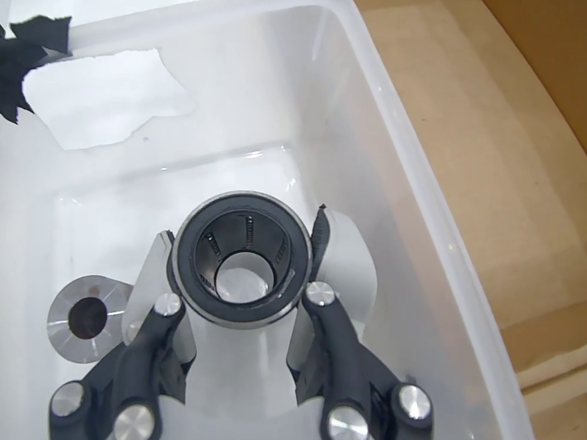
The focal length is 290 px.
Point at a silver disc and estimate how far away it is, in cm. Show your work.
Position in the image: (88, 320)
Endpoints: (78, 362), (95, 275)
Apparent size = √((95 - 78)² + (362 - 275)²) = 89 px
Actual size ≈ 3.8 cm
Distance = focal length · actual size / apparent size = 290 · 3.8 / 89 = 12.4 cm
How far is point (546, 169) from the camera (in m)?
0.187
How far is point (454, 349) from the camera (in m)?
0.080
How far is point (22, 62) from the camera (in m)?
0.113
